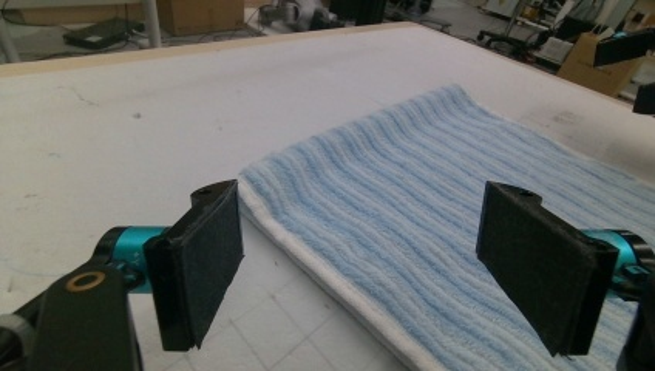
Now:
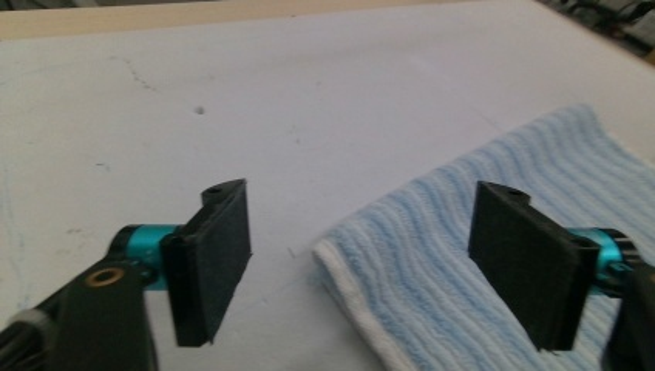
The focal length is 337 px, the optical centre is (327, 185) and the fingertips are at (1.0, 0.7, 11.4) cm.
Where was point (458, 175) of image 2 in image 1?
[344, 131]
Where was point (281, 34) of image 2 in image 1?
[208, 63]
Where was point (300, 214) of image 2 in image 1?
[221, 170]
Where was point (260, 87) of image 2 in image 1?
[189, 97]
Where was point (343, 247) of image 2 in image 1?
[249, 177]
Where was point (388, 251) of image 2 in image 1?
[285, 178]
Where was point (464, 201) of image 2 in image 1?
[352, 148]
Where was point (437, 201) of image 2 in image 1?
[328, 148]
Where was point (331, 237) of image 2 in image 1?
[241, 174]
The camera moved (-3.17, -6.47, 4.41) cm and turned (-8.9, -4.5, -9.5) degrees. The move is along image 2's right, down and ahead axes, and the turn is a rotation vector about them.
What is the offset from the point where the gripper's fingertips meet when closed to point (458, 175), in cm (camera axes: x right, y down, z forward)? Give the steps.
Same point in image 1: (344, 131)
Lens distortion: small
Without the rotation = (344, 131) rotated by (8.9, 4.5, 9.5) degrees = (385, 81)
Parallax in y = 81 - 175 = -94 px
Pixels from centre = 81 - 185 = -104 px
Depth = (focal length × move down - pixels from centre × move ahead) / parallax = (337 × (-6.47) - (-104) × 4.41) / (-94) = (-2180.39 - (-458.64)) / (-94) = -1721.75 / (-94) = 18.3 cm
Right of the camera = (x - centre x) × depth / focal length = (458 - 327) × 18.3 / 337 = 7.1 cm
Down from the camera = (y - centre y) × depth / focal length = (175 - 185) × 18.3 / 337 = -0.5 cm
Offset = (right, down, depth) - fingertips = (7.1, -0.5, 18.3) - (1.0, 0.7, 11.4) = (6.1, -1.2, 6.9) cm
Between the fingers? no
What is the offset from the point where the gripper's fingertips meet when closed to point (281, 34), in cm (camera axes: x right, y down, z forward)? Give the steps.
Same point in image 1: (208, 63)
Lens distortion: small
Without the rotation = (208, 63) rotated by (8.9, 4.5, 9.5) degrees = (256, -14)
Parallax in y = -14 - 34 = -48 px
Pixels from centre = -14 - 185 = -199 px
Depth = (focal length × move down - pixels from centre × move ahead) / parallax = (337 × (-6.47) - (-199) × 4.41) / (-48) = (-2180.39 - (-877.59)) / (-48) = -1302.8 / (-48) = 27.1 cm
Right of the camera = (x - centre x) × depth / focal length = (281 - 327) × 27.1 / 337 = -3.7 cm
Down from the camera = (y - centre y) × depth / focal length = (34 - 185) × 27.1 / 337 = -12.1 cm
Offset = (right, down, depth) - fingertips = (-3.7, -12.1, 27.1) - (1.0, 0.7, 11.4) = (-4.7, -12.8, 15.7) cm
Between the fingers? no
